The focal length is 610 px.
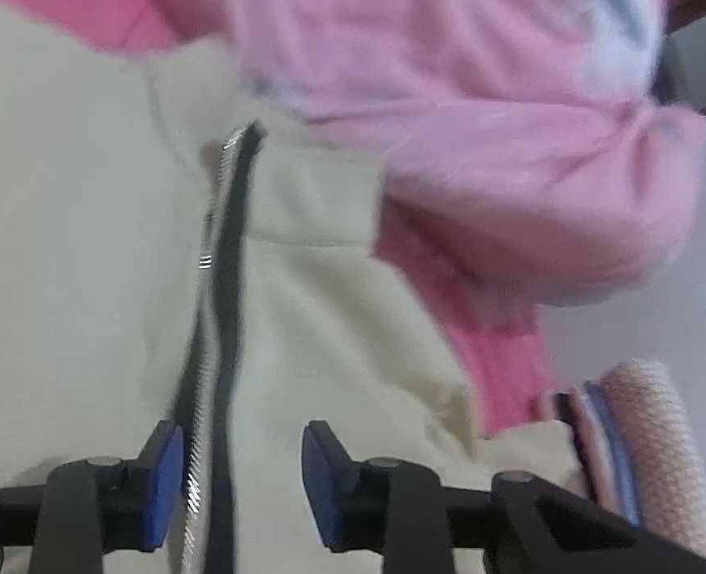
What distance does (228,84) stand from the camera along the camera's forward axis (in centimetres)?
30.3

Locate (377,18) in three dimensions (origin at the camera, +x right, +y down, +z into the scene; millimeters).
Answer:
(24, -199, 422)

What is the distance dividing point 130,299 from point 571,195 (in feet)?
1.110

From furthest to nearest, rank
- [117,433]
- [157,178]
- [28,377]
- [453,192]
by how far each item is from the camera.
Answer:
[453,192] > [157,178] > [117,433] > [28,377]

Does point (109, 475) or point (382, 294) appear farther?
point (382, 294)

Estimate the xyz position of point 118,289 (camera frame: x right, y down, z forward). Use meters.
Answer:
(-0.086, 0.001, 0.212)

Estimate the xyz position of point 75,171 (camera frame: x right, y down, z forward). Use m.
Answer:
(-0.104, -0.045, 0.210)

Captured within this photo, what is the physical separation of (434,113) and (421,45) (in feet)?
0.195

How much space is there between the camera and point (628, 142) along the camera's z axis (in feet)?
1.677

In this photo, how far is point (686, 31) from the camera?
2.404 meters

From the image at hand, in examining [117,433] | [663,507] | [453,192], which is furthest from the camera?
[663,507]

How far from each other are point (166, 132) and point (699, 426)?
1628 millimetres

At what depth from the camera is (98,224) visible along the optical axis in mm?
213

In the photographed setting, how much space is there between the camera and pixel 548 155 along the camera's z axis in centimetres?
45.0

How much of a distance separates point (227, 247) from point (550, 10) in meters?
0.395

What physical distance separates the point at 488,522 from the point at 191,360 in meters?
0.167

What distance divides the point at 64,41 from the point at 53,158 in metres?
0.062

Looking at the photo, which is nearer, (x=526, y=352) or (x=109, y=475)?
(x=109, y=475)

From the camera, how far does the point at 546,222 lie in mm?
434

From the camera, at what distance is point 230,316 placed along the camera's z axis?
25.8 cm

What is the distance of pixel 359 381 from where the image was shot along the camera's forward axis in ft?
0.995

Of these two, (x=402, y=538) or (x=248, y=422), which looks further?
(x=248, y=422)

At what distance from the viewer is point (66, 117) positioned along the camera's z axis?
21.2 cm
